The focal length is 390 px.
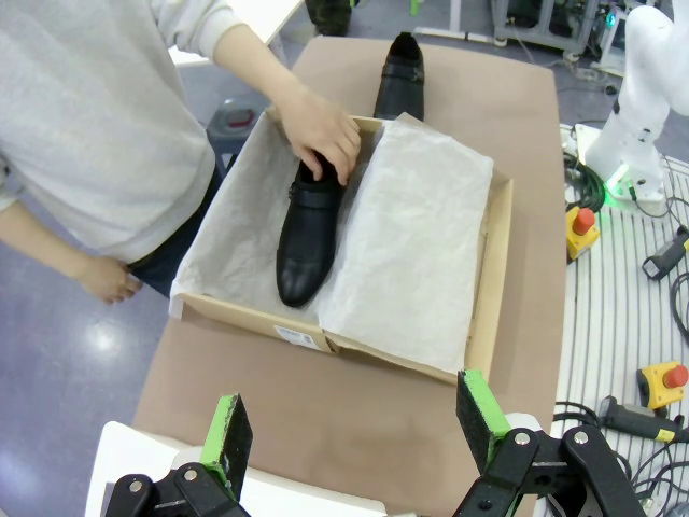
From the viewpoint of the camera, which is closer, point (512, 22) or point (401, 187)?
point (401, 187)

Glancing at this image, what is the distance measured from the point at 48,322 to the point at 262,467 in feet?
6.341

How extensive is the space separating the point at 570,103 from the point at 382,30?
131.4cm

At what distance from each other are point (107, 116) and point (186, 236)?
0.331m

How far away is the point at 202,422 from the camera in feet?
1.718

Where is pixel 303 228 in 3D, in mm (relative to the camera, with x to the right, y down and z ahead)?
(-73, -74, 568)

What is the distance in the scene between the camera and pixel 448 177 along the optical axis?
55.5 cm

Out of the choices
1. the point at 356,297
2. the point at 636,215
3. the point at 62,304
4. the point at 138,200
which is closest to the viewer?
the point at 356,297

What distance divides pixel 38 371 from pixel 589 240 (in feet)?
7.857

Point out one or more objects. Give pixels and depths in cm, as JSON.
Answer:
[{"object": "white end label", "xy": [303, 337], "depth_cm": 49.9}]

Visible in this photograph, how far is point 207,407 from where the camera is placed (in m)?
0.531

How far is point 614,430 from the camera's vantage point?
524 mm

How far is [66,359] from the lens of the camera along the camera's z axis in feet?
5.183

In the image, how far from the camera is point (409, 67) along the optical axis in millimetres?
651

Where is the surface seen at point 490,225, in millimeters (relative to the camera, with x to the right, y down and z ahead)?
(222, -86, 596)

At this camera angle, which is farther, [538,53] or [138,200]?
[538,53]

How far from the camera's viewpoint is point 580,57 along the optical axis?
6.554ft

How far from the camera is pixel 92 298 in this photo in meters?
1.692
